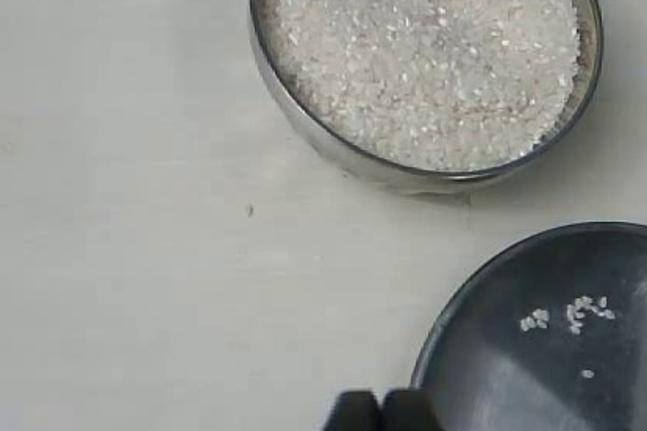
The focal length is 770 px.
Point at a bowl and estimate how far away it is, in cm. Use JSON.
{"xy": [283, 69], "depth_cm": 27.3}
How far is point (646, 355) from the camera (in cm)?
33.8
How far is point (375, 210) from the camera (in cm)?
33.1
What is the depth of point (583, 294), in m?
0.337
